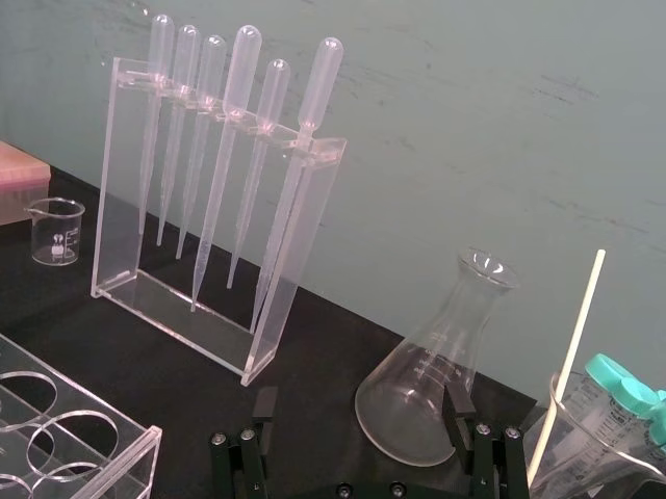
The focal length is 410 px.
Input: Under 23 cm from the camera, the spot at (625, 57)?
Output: No
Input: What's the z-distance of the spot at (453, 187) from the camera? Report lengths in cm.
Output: 61.0
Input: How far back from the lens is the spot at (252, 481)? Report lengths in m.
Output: 0.134
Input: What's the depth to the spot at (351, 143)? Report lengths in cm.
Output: 64.5
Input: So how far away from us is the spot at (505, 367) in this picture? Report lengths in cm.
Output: 66.4
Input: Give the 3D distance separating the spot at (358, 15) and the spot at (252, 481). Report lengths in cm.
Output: 62.1
